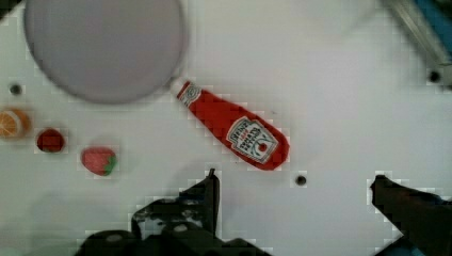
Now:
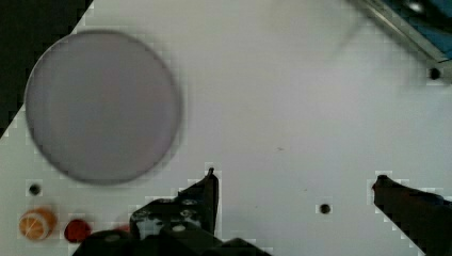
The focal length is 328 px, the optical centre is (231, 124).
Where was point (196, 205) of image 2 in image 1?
on the gripper
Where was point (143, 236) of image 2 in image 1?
on the gripper
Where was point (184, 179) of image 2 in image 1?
hidden
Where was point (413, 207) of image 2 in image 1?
on the gripper
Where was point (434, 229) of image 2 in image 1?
on the gripper
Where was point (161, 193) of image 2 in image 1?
hidden
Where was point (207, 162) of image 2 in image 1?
hidden
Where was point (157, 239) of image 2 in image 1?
on the gripper
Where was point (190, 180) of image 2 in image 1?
hidden
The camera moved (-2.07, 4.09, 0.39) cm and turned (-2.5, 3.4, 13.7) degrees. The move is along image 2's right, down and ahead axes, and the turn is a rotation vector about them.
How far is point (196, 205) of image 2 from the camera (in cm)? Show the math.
Match in image 1: it moves with the camera, so can't triangulate
Estimated depth ≈ 12.1 cm
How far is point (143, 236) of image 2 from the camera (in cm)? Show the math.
Match in image 1: it moves with the camera, so can't triangulate
Estimated depth ≈ 10.6 cm
